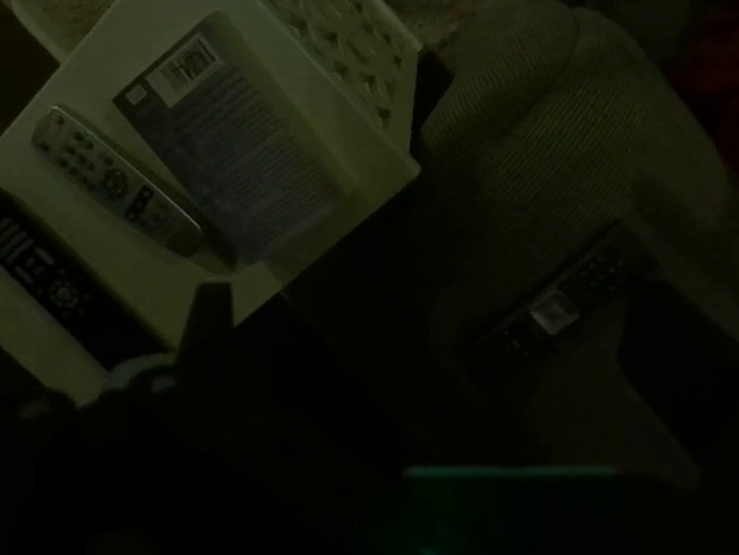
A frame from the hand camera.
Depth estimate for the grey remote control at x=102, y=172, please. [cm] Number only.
59.0
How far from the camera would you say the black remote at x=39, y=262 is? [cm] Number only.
62.5
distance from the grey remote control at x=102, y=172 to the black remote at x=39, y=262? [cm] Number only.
10.4
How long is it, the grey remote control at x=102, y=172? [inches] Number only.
6.4
